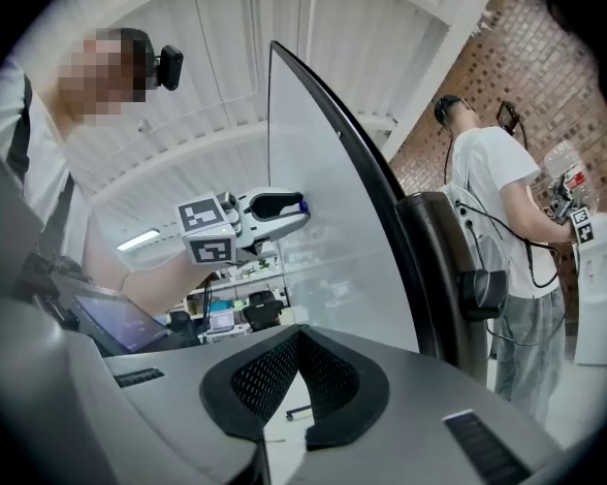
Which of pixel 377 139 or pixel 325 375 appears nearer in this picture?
pixel 325 375

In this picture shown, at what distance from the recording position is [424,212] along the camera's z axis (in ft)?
0.266

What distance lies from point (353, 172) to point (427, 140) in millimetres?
2286

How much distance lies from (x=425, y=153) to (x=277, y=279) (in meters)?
3.346

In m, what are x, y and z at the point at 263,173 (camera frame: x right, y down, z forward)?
(-0.703, -1.223, 2.589)

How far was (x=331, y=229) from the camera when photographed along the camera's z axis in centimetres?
20.6

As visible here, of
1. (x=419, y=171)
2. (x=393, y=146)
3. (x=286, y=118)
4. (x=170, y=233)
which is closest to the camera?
(x=286, y=118)

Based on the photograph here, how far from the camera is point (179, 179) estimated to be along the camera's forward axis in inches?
78.32

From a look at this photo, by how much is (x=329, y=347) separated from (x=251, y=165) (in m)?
2.737

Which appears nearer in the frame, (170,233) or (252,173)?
(252,173)

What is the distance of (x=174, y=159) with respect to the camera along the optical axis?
151.6 centimetres

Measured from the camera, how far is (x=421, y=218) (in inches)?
3.23

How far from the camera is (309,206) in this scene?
0.283 metres

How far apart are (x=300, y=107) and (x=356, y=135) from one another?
0.164 metres

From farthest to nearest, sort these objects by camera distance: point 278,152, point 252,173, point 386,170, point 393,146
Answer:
point 252,173 → point 393,146 → point 278,152 → point 386,170

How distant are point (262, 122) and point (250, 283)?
2837 millimetres

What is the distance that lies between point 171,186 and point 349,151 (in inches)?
120.35

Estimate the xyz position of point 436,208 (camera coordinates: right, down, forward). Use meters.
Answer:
(0.084, -0.022, 0.080)

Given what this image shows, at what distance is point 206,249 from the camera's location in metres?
0.181

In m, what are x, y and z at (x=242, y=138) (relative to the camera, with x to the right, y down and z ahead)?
(-0.763, -1.301, 1.663)

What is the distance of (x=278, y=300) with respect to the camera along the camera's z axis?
2.025 metres

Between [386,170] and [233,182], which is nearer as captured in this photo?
[386,170]

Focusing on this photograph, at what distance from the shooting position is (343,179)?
15.5cm
